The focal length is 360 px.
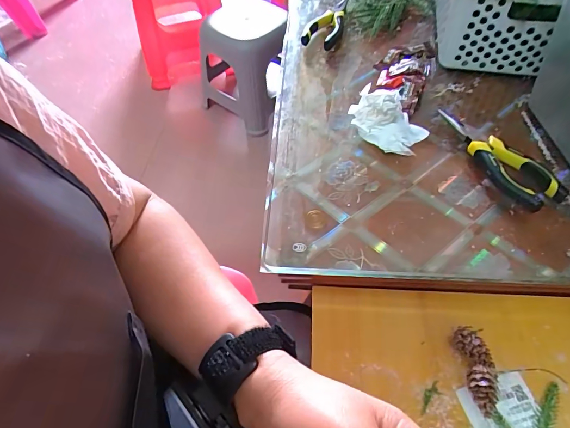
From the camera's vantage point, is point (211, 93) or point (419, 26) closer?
point (419, 26)

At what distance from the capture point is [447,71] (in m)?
0.496

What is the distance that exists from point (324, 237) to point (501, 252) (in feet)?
0.537

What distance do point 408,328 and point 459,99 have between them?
0.335 meters

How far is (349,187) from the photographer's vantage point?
388 mm

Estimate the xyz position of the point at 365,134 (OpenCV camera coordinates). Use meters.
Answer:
(0.093, -0.092, 0.418)

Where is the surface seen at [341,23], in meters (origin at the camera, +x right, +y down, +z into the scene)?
(0.088, -0.297, 0.560)

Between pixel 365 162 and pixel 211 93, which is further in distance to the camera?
pixel 211 93

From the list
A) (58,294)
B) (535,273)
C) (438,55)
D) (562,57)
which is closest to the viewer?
(58,294)

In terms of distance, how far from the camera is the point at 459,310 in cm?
33.7

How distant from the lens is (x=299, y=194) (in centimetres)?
38.4

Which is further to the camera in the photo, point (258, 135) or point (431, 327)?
point (258, 135)

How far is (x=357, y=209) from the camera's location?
14.55 inches

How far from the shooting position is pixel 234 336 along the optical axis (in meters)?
0.246

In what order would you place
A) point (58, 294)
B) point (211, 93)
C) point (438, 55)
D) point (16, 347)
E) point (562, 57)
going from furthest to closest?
point (211, 93) → point (438, 55) → point (562, 57) → point (58, 294) → point (16, 347)

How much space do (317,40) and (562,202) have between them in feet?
1.277

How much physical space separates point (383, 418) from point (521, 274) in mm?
212

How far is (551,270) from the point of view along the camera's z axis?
321mm

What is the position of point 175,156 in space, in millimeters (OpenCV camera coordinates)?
(-414, -220, 1361)

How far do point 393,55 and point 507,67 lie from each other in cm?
14.7

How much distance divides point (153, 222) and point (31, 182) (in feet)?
0.468

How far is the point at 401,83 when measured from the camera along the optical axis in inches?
18.11

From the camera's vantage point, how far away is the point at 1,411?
145 mm
